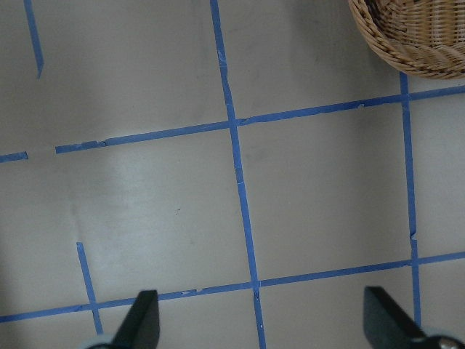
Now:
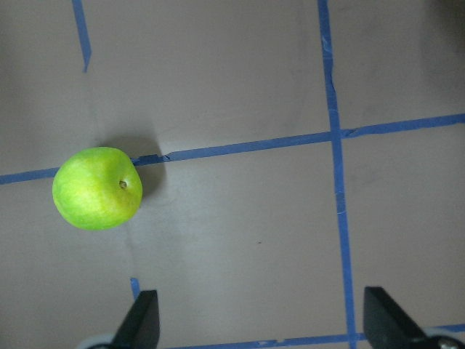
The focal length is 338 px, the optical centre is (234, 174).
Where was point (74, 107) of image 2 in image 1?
[29, 104]
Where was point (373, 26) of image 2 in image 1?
[254, 43]
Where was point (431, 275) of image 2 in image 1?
[312, 231]
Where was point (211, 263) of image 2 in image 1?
[141, 228]
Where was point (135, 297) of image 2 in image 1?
[81, 259]
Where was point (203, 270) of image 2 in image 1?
[135, 233]
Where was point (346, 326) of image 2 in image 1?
[250, 275]
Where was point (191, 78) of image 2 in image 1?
[121, 81]
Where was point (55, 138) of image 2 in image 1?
[14, 129]
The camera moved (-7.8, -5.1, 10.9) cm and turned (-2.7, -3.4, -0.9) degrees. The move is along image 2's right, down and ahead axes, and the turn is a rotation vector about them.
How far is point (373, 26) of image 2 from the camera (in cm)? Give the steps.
Same point in image 1: (254, 43)
Lens distortion: small
Without the rotation = (254, 43) rotated by (2.7, 3.4, 0.9) degrees = (277, 24)
Shift in x = 277 − 373 = -96 px
Pixels from centre = 277 − 234 = 43 px
Depth = (focal length × move right − pixels from centre × move ahead) / shift = (338 × (-7.8) − 43 × 10.9) / (-96) = (-2636.4 − 468.7) / (-96) = -3105.1 / (-96) = 32.3 cm
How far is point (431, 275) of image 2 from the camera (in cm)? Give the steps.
Same point in image 1: (312, 231)
Lens distortion: small
Without the rotation = (312, 231) rotated by (2.7, 3.4, 0.9) degrees = (332, 217)
Shift in x = 332 − 431 = -99 px
Pixels from centre = 332 − 234 = 98 px
Depth = (focal length × move right − pixels from centre × move ahead) / shift = (338 × (-7.8) − 98 × 10.9) / (-99) = (-2636.4 − 1068.2) / (-99) = -3704.6 / (-99) = 37.4 cm
